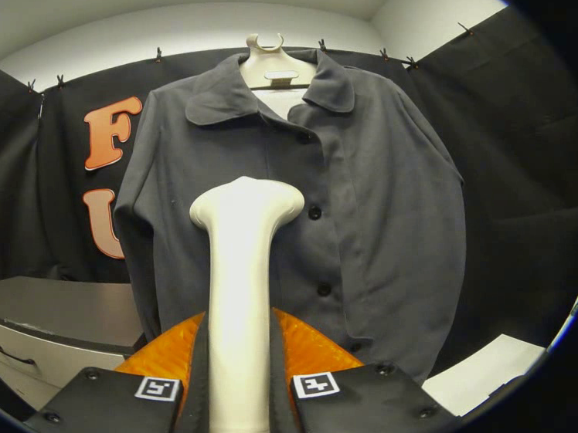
Camera-to-pixel (x=113, y=71) range, in centimetres?
Answer:
82.9 cm
pixel (x=274, y=49) further from lens than pixel (x=313, y=251)
Answer:
Yes
Given pixel (x=166, y=203) and the shirt near (x=379, y=215), return the one closer to the camera.
Answer:
Pixel (x=166, y=203)
Estimate the distance between the camera and pixel (x=92, y=373). Give it in centimetres.
Answer:
5.1 cm
what is distance of pixel (x=63, y=315) to the camera
Give it in centimetres.
Answer:
25.8 cm
